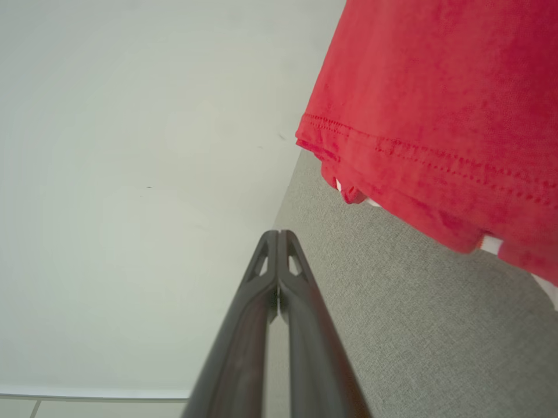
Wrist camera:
The z-distance from the camera to point (204, 22) is 18 inches.
Depth comparison of point (519, 379) and point (43, 138): the farther is point (43, 138).
Point (423, 129) is at a depth of 4 inches.
Comparing how far point (368, 359) and point (486, 128) are from the camera, the nearer is point (486, 128).
From the lens, point (162, 321) is about 34 inches away.
